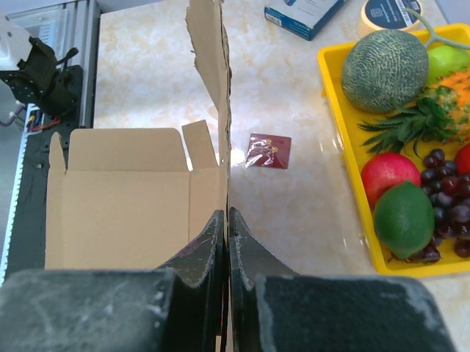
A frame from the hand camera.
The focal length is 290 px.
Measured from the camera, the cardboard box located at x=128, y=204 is 0.40m away.
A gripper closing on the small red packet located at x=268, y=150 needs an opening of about 0.07m.
